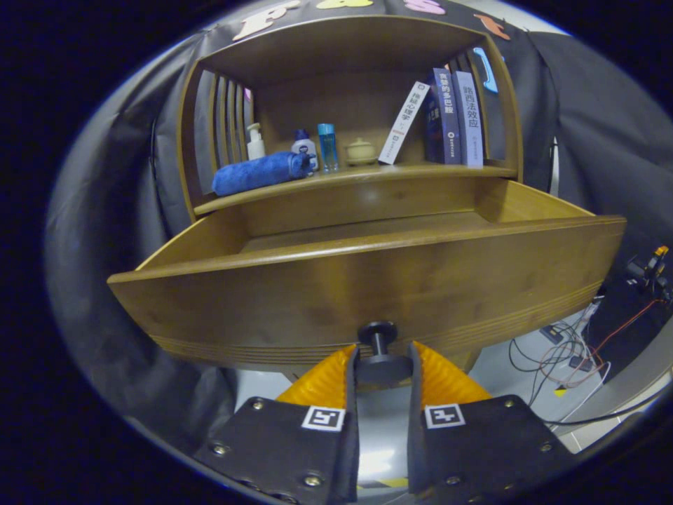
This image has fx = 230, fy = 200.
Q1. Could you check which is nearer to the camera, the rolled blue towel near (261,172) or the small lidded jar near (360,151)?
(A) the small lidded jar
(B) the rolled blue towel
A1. B

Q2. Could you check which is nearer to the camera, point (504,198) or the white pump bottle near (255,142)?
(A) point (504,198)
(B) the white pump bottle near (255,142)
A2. A

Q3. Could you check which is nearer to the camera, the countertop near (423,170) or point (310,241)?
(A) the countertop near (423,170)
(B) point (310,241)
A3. A

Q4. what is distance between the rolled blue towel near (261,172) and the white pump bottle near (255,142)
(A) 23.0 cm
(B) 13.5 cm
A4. A

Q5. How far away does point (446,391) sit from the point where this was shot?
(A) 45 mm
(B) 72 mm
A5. B

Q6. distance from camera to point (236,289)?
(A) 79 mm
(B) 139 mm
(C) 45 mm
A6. B

